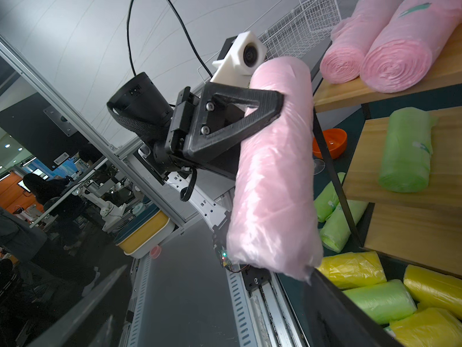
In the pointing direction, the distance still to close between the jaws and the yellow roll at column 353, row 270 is 18.4 centimetres.
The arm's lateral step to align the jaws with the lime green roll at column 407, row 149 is 28.4 centimetres to the right.
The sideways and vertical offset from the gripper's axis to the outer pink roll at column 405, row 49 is 16.2 centimetres to the right and 9.9 centimetres up.
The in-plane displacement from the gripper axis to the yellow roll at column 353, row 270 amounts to 26.2 centimetres to the right and 22.9 centimetres down.
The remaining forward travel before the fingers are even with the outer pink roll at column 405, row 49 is 12.6 centimetres.
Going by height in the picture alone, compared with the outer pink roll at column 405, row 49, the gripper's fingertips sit lower.
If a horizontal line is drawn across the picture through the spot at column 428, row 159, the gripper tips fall below it.
